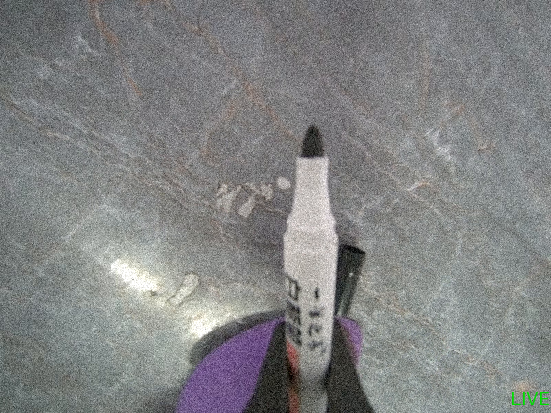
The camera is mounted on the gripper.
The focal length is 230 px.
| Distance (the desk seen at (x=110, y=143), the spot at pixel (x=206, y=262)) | 64 mm |
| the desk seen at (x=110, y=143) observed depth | 107 mm |
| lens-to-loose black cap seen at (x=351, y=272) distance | 122 mm |
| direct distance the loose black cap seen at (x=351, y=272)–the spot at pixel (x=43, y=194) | 141 mm |
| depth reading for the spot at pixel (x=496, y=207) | 143 mm |
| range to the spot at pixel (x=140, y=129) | 108 mm |
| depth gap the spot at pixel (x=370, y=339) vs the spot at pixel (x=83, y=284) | 28 mm |
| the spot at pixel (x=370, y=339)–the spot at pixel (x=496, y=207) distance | 120 mm |
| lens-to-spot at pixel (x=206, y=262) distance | 120 mm |
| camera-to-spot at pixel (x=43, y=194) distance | 107 mm |
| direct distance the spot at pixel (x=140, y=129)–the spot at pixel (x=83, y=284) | 69 mm |
